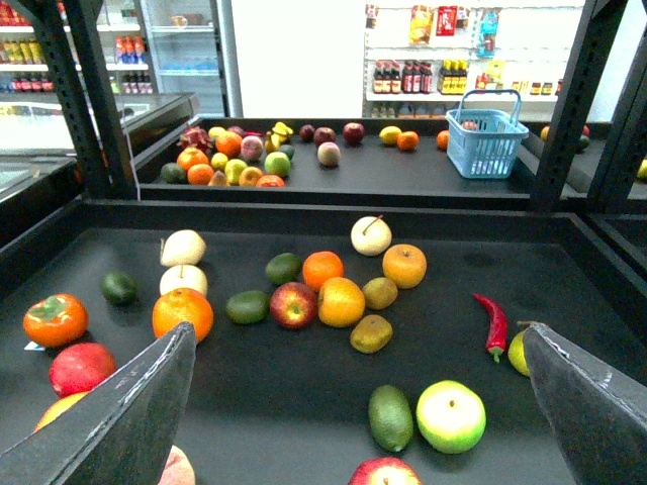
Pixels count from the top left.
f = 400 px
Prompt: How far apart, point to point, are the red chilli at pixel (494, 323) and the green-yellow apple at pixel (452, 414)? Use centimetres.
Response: 26.1 cm

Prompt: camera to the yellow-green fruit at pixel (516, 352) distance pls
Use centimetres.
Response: 63.0 cm

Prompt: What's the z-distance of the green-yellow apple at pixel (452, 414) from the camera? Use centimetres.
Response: 49.7 cm

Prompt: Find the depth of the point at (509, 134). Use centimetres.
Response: 138.1 cm

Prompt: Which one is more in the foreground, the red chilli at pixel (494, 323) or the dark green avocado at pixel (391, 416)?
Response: the dark green avocado

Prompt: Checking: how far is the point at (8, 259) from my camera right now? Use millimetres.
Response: 809 mm

